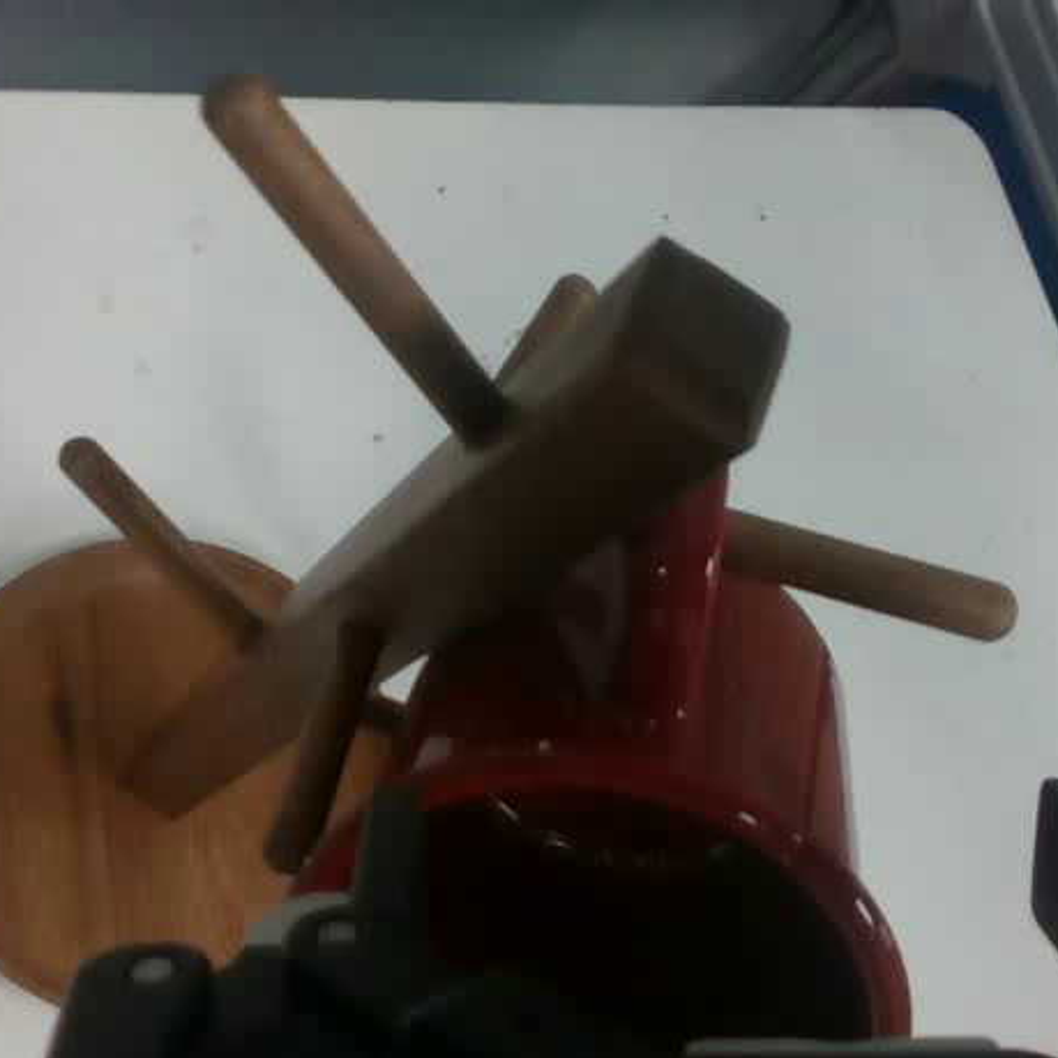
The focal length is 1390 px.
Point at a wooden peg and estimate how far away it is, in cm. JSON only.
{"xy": [247, 114], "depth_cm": 17.0}
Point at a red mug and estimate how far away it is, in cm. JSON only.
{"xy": [630, 777], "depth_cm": 20.0}
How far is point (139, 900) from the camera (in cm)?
42.3
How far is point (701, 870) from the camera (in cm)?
30.2
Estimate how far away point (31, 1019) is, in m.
0.407
